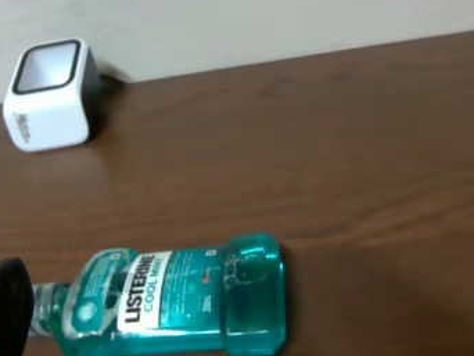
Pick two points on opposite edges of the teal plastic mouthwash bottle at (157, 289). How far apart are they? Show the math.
Actual size ≈ 5.9 cm
Opposite edges: (155, 252), (161, 353)
Size in the image = sqrt((161 - 155)^2 + (353 - 252)^2) = 101 px
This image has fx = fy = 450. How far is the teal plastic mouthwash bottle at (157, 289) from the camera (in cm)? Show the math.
Distance from the camera = focal length * actual size / size in the image = 450 * 5.9 / 101 = 26.3 cm
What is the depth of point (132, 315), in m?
0.25
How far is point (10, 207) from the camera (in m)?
0.42
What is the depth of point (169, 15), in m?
0.57
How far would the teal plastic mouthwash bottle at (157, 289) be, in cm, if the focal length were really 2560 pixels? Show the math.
Distance from the camera = focal length * actual size / size in the image = 2560 * 5.9 / 101 = 149.5 cm
